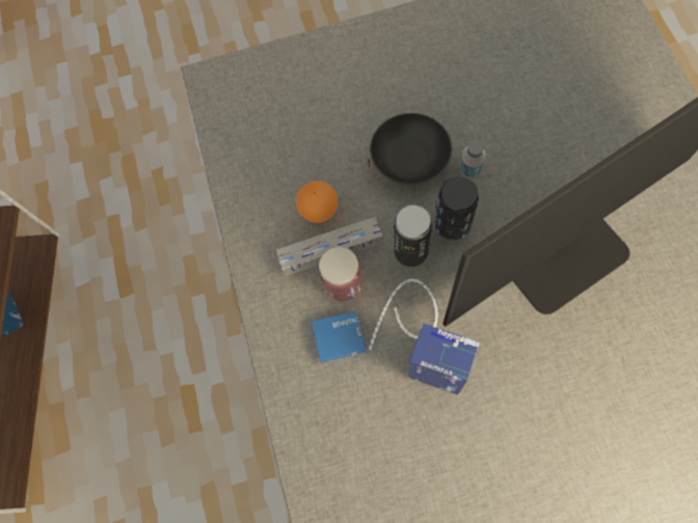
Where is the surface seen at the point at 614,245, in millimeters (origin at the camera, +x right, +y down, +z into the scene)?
(506, -31, 1183)

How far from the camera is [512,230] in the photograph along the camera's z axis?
2.559 ft

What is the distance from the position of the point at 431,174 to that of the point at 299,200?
271mm

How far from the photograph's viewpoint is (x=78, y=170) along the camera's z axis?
2.154m

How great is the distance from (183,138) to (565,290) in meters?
1.481

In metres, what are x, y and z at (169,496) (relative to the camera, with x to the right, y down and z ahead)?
(-0.505, 0.663, 1.771)

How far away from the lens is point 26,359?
1.922 meters

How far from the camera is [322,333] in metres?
1.150

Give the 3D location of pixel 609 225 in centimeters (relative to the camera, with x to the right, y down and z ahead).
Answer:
(50.3, -6.9, 119.9)

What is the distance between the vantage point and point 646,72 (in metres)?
1.318

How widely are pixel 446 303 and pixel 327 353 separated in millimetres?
243

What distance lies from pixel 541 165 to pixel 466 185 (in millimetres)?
247

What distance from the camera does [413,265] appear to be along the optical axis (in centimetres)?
119.3

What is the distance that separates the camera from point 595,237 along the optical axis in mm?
1192

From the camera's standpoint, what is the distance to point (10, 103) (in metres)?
2.269

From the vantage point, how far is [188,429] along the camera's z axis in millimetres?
1831

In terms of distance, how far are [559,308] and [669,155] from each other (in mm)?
327

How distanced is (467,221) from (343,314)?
0.287 metres
